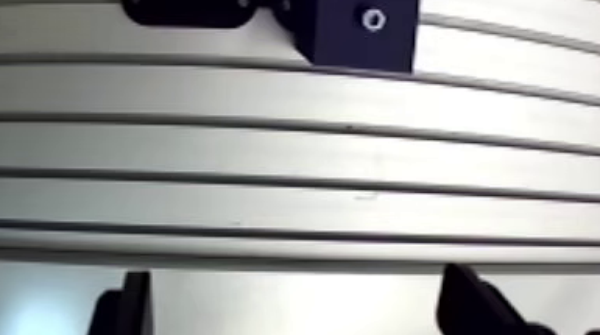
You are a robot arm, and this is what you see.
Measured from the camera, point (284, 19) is 45.8 cm away.
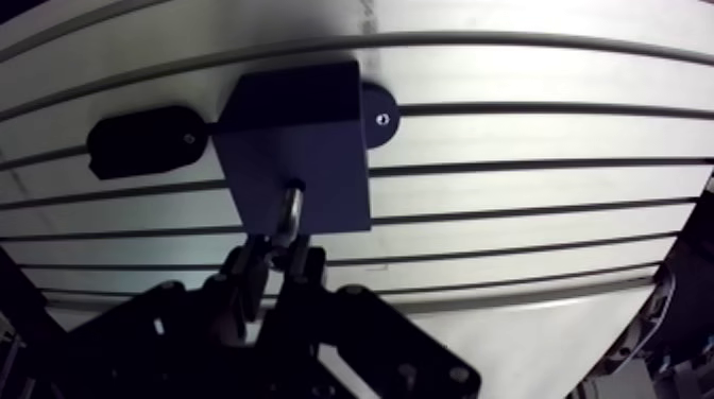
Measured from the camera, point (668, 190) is 29.8 cm away.
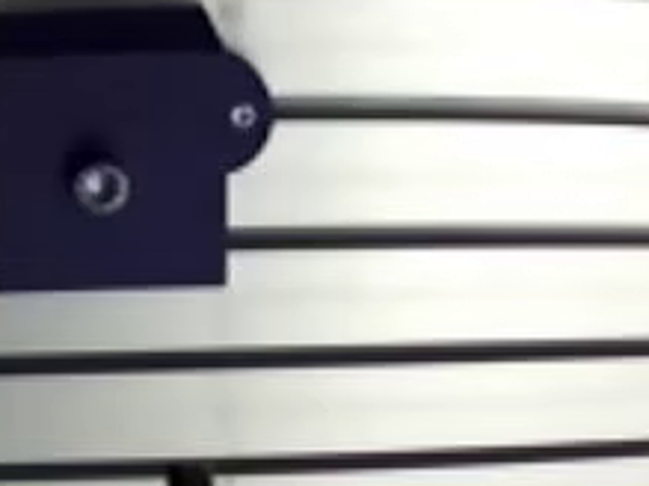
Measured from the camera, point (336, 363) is 45.1 cm away.
